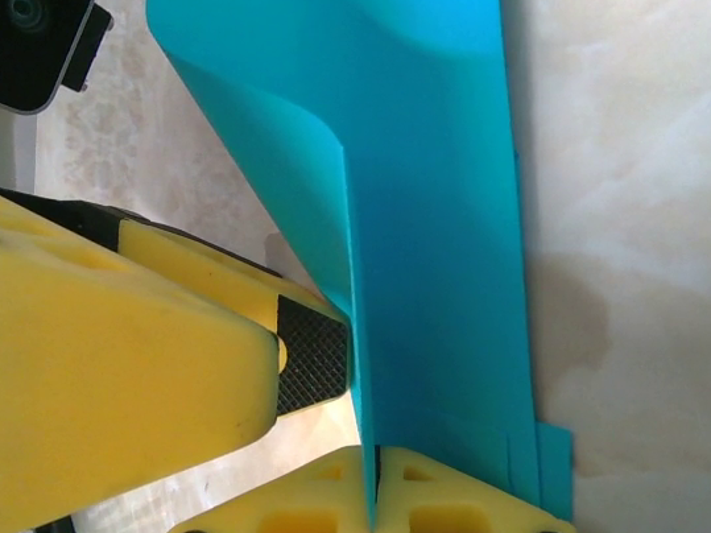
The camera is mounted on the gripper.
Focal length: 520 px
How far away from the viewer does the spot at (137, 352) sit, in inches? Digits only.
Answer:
2.4
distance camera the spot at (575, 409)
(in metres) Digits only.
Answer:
0.071
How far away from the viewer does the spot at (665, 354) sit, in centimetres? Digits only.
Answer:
6.2
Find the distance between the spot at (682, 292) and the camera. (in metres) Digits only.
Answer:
0.060
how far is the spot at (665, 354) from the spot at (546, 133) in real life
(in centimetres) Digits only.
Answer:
3.4
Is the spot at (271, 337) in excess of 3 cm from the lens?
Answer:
yes
